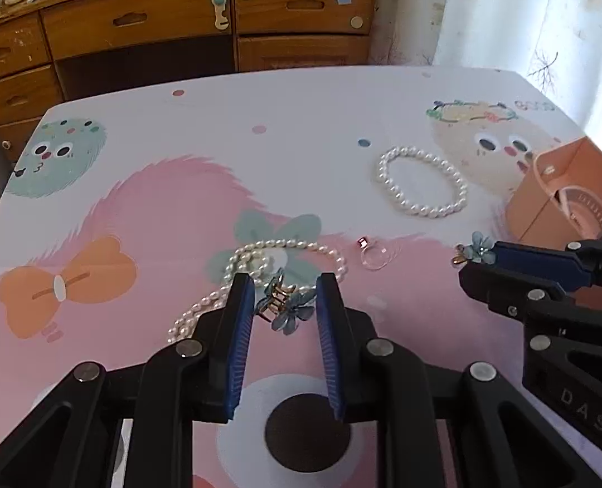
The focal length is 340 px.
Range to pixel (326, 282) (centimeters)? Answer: About 12.1 centimeters.
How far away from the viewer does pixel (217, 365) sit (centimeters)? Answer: About 7.9 centimeters.
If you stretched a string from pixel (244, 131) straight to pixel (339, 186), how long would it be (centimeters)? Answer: About 10.2 centimeters.
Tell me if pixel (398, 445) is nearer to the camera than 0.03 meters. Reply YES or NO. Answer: NO.
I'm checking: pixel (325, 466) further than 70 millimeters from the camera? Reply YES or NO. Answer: YES.
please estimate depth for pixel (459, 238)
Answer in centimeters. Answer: About 22.5 centimeters.
